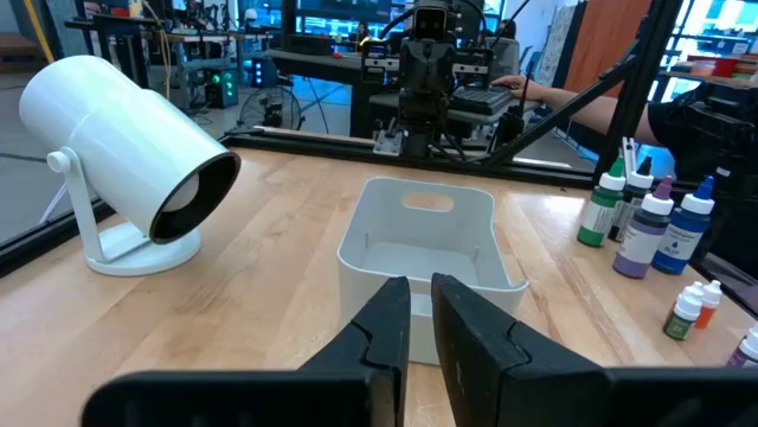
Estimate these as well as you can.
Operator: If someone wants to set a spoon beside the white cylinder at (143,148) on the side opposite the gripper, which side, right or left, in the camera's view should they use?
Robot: left
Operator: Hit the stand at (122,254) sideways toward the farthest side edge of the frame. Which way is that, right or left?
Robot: right
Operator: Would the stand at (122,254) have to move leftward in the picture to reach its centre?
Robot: no
